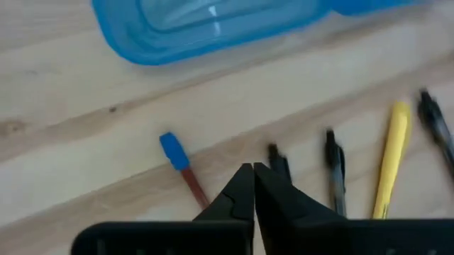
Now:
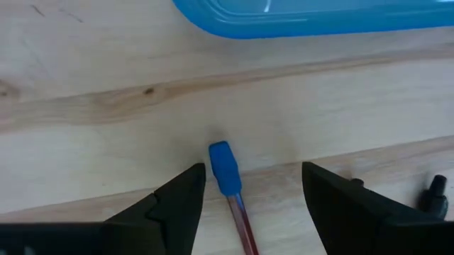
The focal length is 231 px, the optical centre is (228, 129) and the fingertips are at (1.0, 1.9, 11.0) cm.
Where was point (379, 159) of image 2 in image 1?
[288, 124]
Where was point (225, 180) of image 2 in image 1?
[175, 159]
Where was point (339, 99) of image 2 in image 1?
[239, 93]
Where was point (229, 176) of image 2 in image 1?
[178, 156]
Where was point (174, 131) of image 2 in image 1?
[136, 132]
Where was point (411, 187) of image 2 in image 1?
[316, 142]
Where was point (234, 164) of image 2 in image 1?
[180, 147]
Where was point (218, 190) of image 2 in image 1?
[173, 168]
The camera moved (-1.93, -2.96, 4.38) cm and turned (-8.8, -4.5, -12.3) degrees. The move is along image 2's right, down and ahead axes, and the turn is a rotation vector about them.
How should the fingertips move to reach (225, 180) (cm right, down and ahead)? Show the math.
Same point in image 1: (175, 159)
Lens distortion: small
Corrected for the turn = (175, 159) rotated by (8.8, 4.5, 12.3) degrees = (193, 114)
Disparity in y = 114 - 180 = -66 px
Pixels from centre = 114 - 129 = -15 px
Depth = (focal length * move down - pixels from centre * move ahead) / disparity = (231 * (-2.96) - (-15) * 4.38) / (-66) = (-683.76 - (-65.7)) / (-66) = -618.06 / (-66) = 9.4 cm
Right of the camera = (x - centre x) * depth / focal length = (225 - 228) * 9.4 / 231 = -0.1 cm
Down from the camera = (y - centre y) * depth / focal length = (180 - 129) * 9.4 / 231 = 2.1 cm
Offset = (right, down, depth) - fingertips = (-0.1, 2.1, 9.4) - (1.0, 1.9, 11.0) = (-1.1, 0.2, -1.6) cm
If I closed now, would that point be between the fingertips? yes
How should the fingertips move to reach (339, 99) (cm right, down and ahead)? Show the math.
Same point in image 1: (239, 93)
Lens distortion: small
Corrected for the turn = (239, 93) rotated by (8.8, 4.5, 12.3) degrees = (270, 61)
Disparity in x = 270 - 339 = -69 px
Pixels from centre = 270 - 228 = 42 px
Depth = (focal length * move right - pixels from centre * move ahead) / disparity = (231 * (-1.93) - 42 * 4.38) / (-69) = (-445.83 - 183.96) / (-69) = -629.79 / (-69) = 9.1 cm
Right of the camera = (x - centre x) * depth / focal length = (339 - 228) * 9.1 / 231 = 4.4 cm
Down from the camera = (y - centre y) * depth / focal length = (99 - 129) * 9.1 / 231 = -1.2 cm
Offset = (right, down, depth) - fingertips = (4.4, -1.2, 9.1) - (1.0, 1.9, 11.0) = (3.4, -3.1, -1.9) cm
If I closed now, would that point be between the fingertips? no
